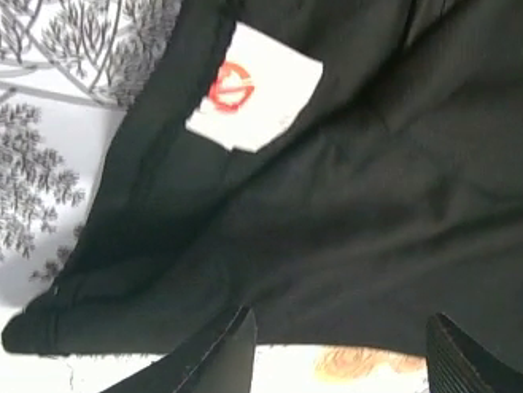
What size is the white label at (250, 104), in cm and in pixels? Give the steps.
Actual size ~ 3.0 cm
Edges: (229, 148), (282, 43)
Size in pixels = sqrt((282 - 229)**2 + (148 - 43)**2) = 118 px
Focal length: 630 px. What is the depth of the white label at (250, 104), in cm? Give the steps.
Distance from the camera = focal length * actual size / size in pixels = 630 * 3.0 / 118 = 16.0 cm
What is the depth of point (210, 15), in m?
0.133
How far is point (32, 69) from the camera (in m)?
0.130
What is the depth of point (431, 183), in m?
0.197
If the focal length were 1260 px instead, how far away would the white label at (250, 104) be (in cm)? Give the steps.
Distance from the camera = focal length * actual size / size in pixels = 1260 * 3.0 / 118 = 32.0 cm
